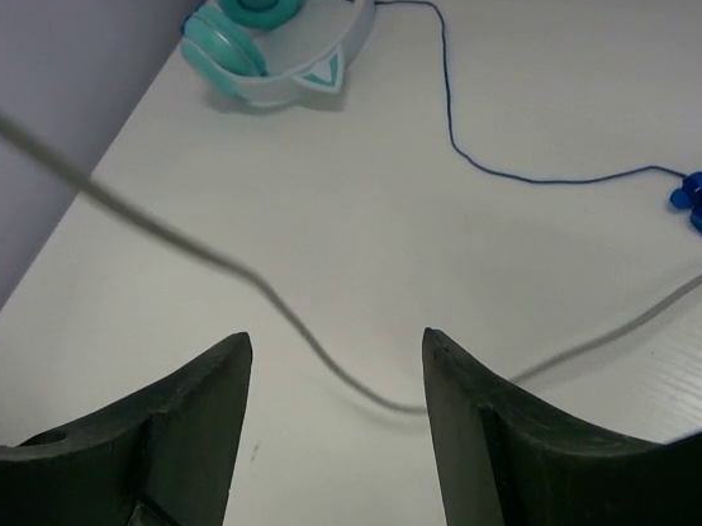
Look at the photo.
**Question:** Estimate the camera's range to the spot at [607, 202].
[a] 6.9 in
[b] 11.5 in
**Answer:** b

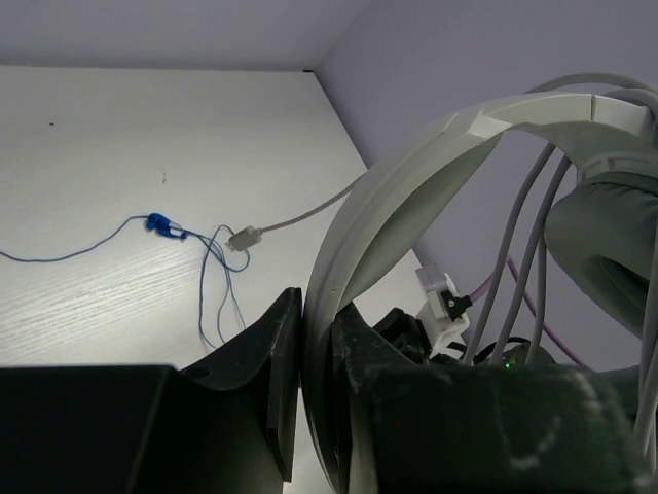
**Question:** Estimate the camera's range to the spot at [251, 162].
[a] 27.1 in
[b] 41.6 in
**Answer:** a

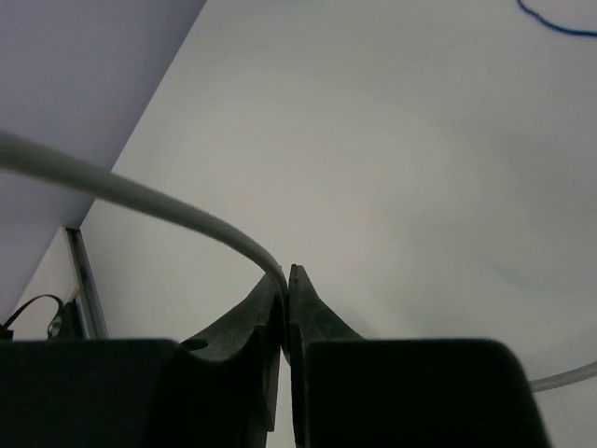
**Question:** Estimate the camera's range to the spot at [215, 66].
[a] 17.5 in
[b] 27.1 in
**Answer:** a

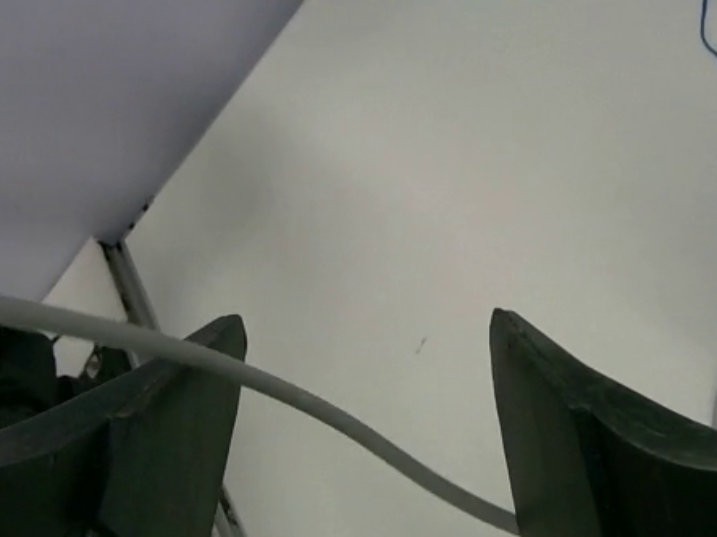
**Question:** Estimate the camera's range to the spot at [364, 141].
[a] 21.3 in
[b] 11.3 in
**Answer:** a

